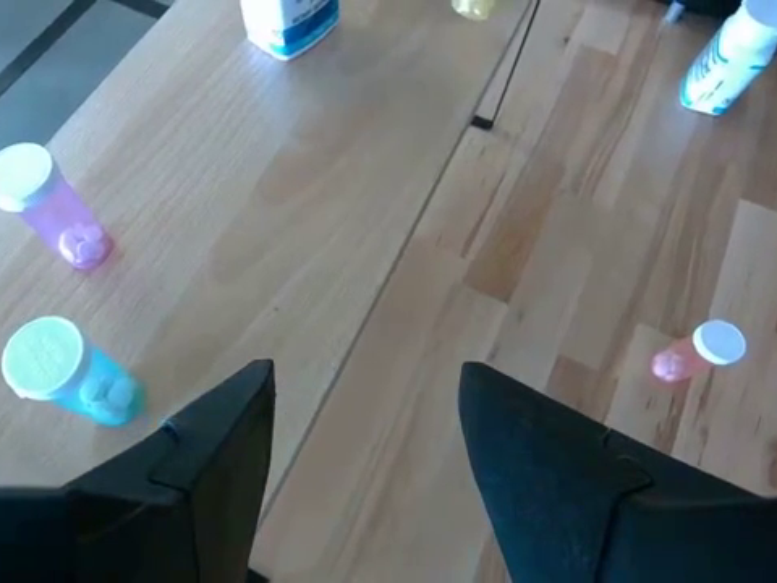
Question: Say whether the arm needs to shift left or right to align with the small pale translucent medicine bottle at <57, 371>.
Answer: left

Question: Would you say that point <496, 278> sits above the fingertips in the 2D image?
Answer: yep

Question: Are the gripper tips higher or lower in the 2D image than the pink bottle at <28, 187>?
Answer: lower

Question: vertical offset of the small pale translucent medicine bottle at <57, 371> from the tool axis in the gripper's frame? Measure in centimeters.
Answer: 2.2 cm down

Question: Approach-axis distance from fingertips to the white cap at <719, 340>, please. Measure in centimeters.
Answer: about 18.8 cm

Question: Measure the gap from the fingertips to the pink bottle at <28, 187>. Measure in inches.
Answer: about 6.2 in

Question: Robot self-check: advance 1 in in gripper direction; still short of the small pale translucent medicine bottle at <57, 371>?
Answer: yep

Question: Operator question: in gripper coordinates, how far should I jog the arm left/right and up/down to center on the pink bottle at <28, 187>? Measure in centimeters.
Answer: 12.2 cm to the left; 2.8 cm up

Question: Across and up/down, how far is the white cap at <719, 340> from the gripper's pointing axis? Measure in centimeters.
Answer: 22.4 cm to the right; 7.6 cm down

